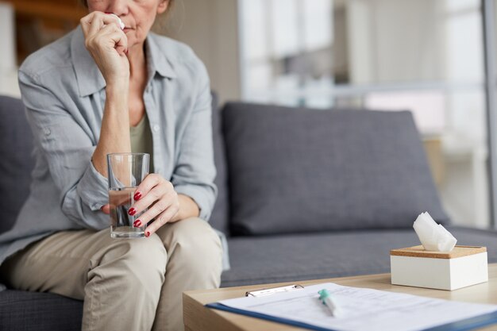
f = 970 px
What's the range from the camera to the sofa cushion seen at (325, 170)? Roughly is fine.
3.4 meters

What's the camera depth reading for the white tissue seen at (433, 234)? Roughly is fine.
2.0 meters

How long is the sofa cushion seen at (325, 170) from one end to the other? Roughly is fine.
0.7 meters

